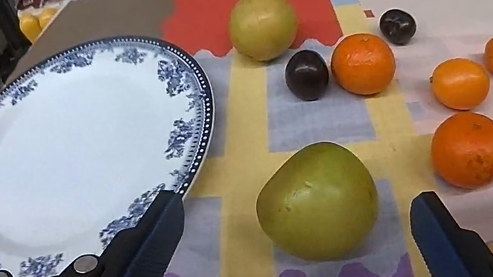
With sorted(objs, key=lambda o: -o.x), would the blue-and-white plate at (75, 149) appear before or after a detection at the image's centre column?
after

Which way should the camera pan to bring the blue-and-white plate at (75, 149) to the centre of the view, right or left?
left

